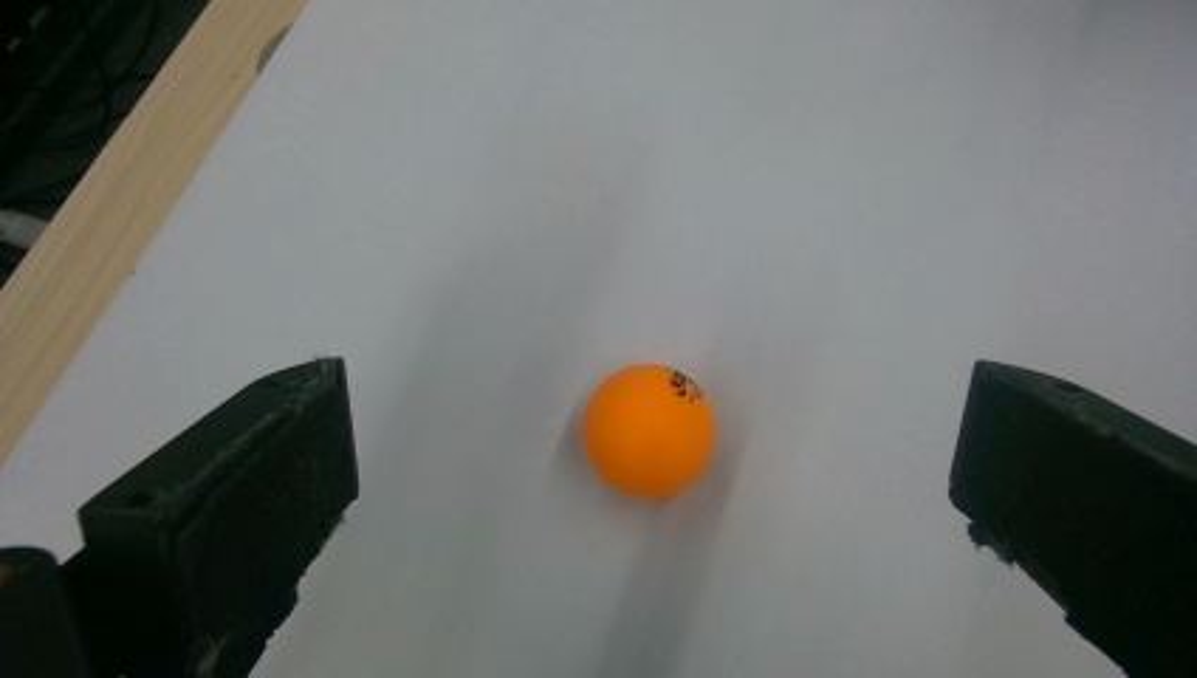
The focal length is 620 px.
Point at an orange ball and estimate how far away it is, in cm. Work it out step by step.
Pixel: (650, 413)
Endpoints: (602, 385), (696, 479)
Apparent span = sqrt((696 - 602)^2 + (479 - 385)^2) = 133 px
True span ≈ 3.9 cm
Depth = focal length * true span / apparent span = 620 * 3.9 / 133 = 18.2 cm
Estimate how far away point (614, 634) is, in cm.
19.2
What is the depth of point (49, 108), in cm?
141.5
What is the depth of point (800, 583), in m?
0.19
